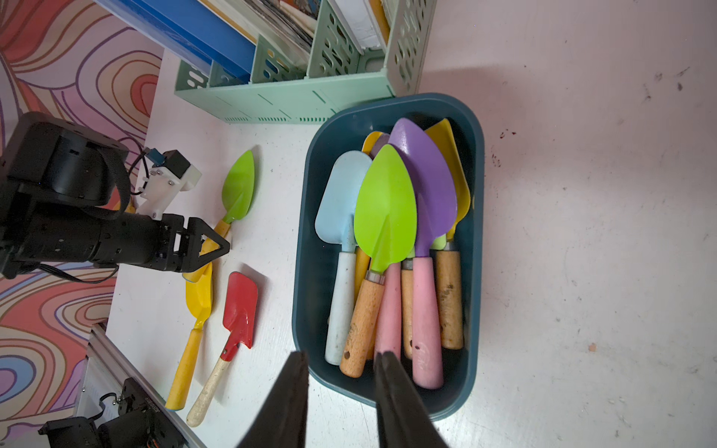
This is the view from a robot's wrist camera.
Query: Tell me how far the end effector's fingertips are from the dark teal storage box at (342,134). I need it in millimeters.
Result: 223 millimeters
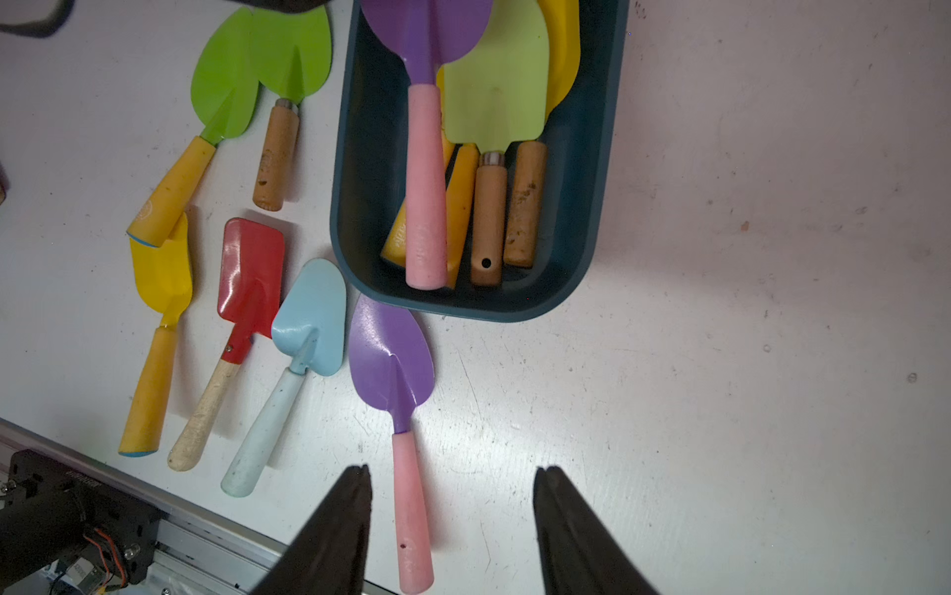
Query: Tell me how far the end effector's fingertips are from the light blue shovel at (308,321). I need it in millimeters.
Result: 234 millimeters
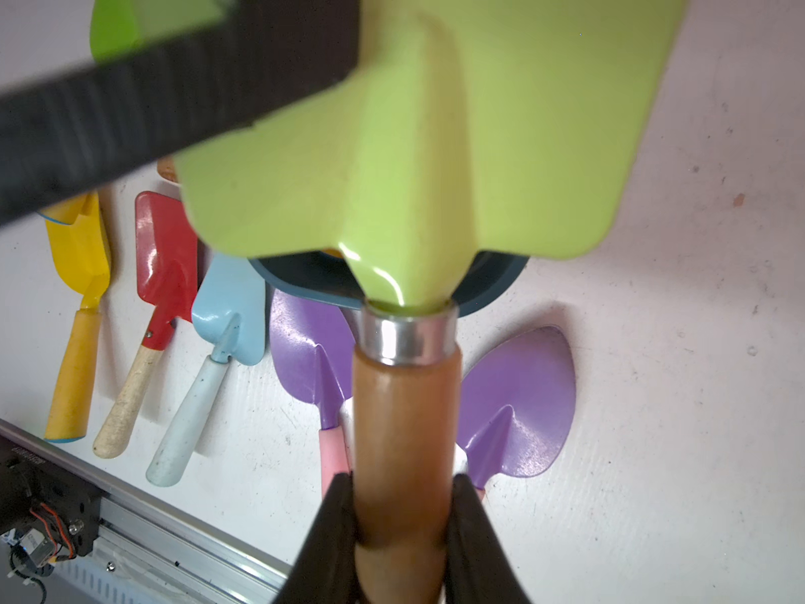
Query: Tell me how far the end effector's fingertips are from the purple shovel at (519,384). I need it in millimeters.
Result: 139 millimeters
